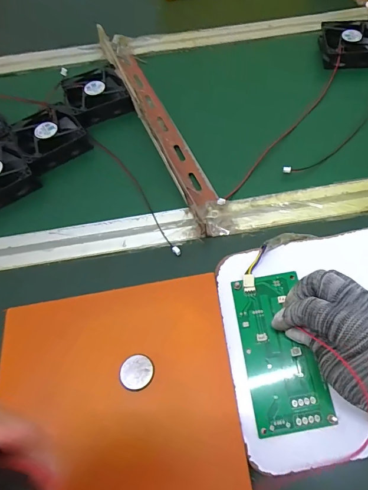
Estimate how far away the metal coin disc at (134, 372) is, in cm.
29.0
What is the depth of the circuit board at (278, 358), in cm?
29.9
